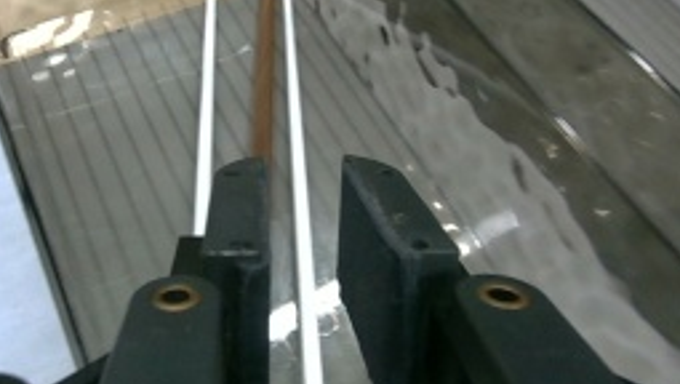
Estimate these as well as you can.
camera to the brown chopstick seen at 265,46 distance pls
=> 0.272m
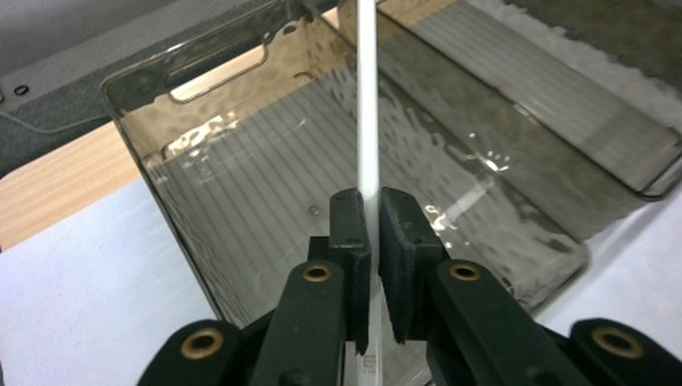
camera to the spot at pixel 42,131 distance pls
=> 1.213m
